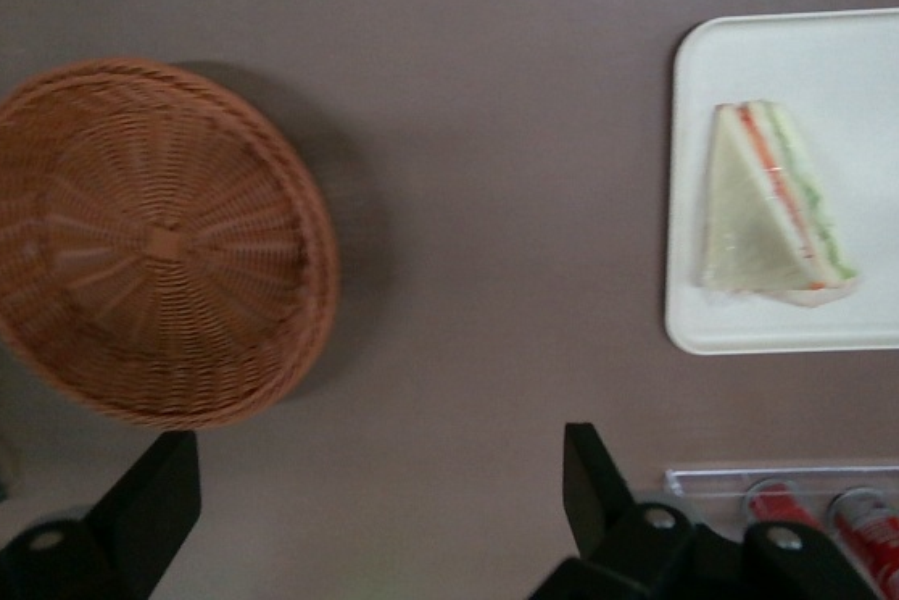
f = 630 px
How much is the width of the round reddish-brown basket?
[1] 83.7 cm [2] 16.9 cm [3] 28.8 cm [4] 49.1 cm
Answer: 3
